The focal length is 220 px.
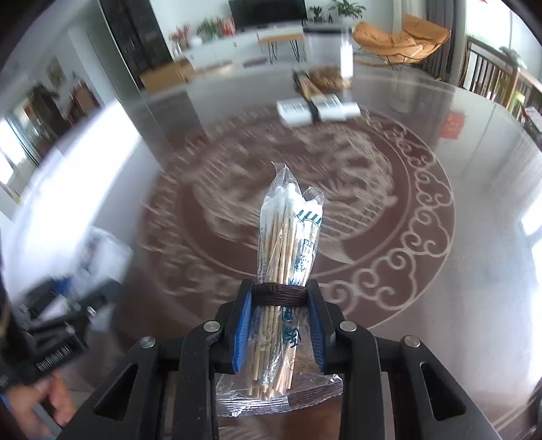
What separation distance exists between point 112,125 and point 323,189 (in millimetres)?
383

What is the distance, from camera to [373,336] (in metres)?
0.07

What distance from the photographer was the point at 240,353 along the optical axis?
70 mm

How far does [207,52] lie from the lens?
2.10m

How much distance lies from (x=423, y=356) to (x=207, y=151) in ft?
0.94

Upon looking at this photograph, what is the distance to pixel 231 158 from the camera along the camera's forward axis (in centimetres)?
24.3

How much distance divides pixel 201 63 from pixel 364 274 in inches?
126.10

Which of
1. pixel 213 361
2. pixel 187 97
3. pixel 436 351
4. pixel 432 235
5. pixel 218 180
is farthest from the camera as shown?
pixel 187 97

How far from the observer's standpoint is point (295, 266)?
108 millimetres

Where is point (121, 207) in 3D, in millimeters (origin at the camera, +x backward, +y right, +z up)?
(-243, -205, 20)

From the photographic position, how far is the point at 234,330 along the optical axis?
0.241 feet

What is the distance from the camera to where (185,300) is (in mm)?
160

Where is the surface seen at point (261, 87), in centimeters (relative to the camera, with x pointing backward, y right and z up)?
(-35.5, -2.0, 25.4)

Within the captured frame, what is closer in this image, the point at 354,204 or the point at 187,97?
the point at 354,204

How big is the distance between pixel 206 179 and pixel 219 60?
292.4 centimetres

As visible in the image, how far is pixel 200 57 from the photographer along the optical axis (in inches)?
85.18

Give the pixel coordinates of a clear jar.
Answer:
[330, 61]

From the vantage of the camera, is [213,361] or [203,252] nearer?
[213,361]
